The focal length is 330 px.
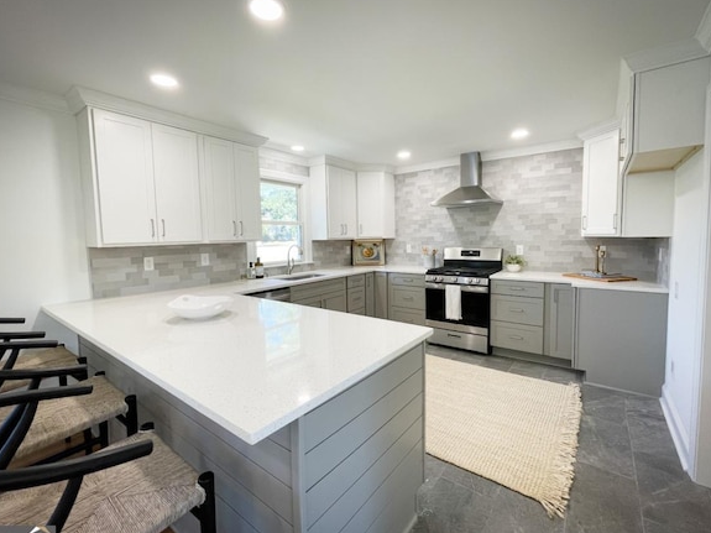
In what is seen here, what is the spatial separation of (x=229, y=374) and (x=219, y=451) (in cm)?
33

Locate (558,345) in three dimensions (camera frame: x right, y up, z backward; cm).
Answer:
(203, -79, -323)

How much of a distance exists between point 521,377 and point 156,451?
9.84ft

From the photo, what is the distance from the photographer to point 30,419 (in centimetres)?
99

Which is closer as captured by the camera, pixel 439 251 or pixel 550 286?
pixel 550 286

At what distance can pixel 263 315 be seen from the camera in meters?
1.90

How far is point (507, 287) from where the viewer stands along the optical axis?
347 cm

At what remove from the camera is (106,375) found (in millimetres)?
1943

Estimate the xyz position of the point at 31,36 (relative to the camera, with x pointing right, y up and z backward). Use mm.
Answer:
(-1622, 1156, -1636)

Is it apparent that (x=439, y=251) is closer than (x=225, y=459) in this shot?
No

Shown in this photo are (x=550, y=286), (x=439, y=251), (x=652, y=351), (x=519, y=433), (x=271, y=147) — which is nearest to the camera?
(x=519, y=433)

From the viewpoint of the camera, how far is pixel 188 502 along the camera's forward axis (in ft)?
3.19

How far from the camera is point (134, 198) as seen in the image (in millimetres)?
2515

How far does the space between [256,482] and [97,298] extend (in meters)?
2.33

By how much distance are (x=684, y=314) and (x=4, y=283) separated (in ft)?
14.7

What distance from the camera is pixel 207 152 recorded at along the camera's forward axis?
294 centimetres

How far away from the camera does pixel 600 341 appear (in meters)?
2.84

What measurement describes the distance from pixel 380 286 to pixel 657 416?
9.72 feet

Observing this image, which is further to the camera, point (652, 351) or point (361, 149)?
point (361, 149)

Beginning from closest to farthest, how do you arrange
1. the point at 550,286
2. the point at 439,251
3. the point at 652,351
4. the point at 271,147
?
1. the point at 652,351
2. the point at 550,286
3. the point at 271,147
4. the point at 439,251

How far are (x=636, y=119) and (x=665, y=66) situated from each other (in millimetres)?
287

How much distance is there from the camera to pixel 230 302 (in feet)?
7.29

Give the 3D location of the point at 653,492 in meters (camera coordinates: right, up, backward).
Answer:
(1.55, -1.18, -1.69)
